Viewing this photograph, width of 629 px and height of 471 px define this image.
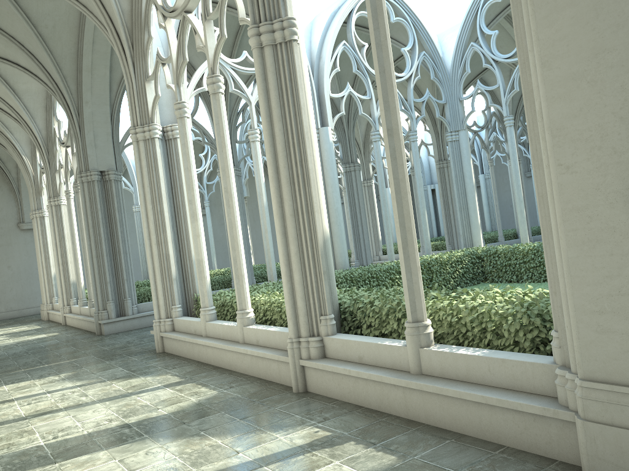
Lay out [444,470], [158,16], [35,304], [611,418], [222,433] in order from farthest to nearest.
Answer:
[35,304], [158,16], [222,433], [444,470], [611,418]

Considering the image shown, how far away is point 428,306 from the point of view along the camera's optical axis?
5.25 metres

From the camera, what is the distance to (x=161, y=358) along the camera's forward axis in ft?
29.9

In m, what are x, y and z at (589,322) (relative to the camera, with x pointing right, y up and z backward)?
(1.62, -0.51, -3.20)

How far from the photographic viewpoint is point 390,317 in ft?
18.1

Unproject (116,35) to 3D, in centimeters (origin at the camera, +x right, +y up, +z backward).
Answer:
(-354, 359, -974)

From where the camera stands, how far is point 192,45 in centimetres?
1477

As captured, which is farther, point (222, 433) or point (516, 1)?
point (222, 433)

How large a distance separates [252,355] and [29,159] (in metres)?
16.8

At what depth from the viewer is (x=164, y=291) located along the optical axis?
9.75 meters

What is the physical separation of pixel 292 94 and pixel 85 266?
36.8 ft

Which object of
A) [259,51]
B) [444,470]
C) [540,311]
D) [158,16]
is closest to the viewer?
[444,470]

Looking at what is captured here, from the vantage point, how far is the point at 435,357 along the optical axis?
4.55m

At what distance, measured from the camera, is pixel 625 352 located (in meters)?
3.05

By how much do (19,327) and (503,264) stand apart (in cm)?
1566

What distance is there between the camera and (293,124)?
5940 millimetres

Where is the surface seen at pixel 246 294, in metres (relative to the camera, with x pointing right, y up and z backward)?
(-0.93, -0.81, -7.48)

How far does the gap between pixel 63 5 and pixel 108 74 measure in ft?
6.02

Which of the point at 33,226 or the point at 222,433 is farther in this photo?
the point at 33,226

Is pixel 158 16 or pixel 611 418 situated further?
pixel 158 16

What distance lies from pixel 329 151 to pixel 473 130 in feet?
41.0

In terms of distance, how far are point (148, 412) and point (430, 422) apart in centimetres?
314

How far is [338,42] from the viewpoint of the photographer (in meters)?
16.5
